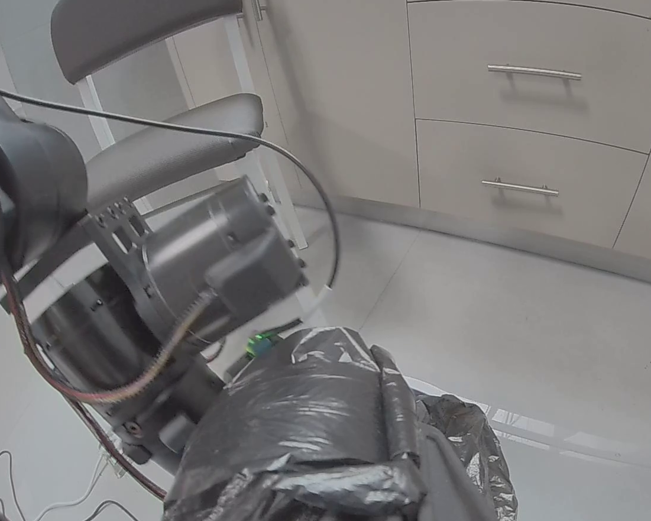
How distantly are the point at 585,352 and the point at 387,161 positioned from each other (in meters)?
0.59

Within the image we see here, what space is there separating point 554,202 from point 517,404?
0.40m

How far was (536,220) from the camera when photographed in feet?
1.77

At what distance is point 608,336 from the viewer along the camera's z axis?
43.4 cm

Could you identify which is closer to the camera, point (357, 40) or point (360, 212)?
point (357, 40)

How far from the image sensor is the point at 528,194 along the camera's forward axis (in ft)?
1.70

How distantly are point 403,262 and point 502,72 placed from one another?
1.584 ft

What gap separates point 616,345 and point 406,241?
1.869ft

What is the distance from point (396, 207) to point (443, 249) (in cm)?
18.4

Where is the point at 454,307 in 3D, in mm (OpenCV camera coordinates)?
(274, 102, 611)

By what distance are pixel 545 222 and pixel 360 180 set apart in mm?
455

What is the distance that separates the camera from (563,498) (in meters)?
0.29

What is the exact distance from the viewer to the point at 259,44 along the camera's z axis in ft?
2.18

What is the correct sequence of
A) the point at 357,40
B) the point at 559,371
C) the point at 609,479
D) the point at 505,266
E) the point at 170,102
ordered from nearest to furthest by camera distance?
the point at 609,479
the point at 559,371
the point at 357,40
the point at 505,266
the point at 170,102

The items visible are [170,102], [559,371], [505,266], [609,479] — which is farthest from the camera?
[170,102]

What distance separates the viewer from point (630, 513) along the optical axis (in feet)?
0.72

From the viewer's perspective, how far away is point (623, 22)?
23.7 cm

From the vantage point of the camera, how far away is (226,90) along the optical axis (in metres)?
0.82

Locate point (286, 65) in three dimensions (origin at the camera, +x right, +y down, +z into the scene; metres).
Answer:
(-0.109, -0.452, 0.664)

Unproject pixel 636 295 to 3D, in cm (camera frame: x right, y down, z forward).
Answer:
(69.8, 7.7, 46.8)

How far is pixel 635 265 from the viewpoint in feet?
1.57

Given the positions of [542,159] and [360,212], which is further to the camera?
[360,212]

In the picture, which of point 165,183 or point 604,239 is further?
point 604,239
